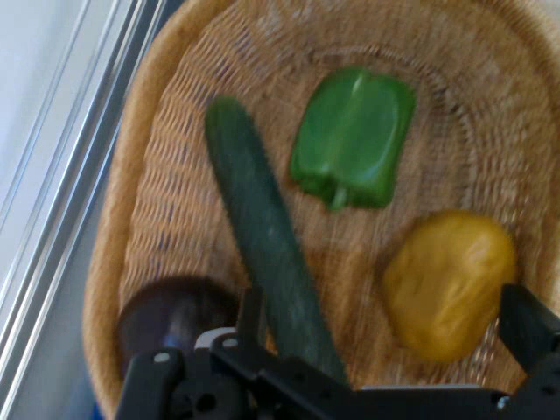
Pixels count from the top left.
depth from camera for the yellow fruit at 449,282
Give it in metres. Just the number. 0.286
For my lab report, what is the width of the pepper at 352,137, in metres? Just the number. 0.060
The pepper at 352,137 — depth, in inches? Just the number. 11.8
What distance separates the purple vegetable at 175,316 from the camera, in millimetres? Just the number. 308
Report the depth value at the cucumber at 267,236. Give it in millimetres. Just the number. 321
